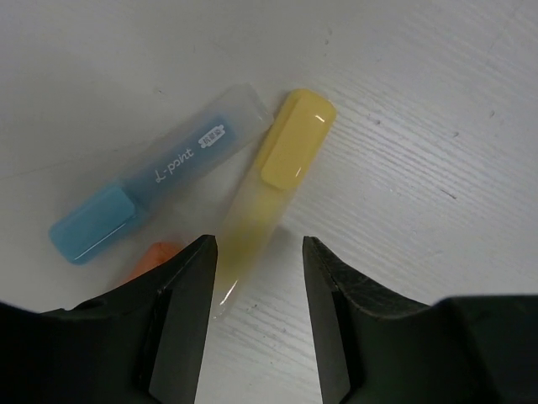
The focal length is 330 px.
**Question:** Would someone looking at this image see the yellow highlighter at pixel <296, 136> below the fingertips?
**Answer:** No.

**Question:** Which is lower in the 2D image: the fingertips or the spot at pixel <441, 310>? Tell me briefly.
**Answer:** In the 2D image, the spot at pixel <441, 310> appears lower than the fingertips.

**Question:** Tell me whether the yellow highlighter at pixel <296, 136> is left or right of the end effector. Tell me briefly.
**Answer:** Hmm, right.

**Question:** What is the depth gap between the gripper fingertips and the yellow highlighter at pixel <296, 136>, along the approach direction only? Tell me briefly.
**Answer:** Roughly 3.5cm.

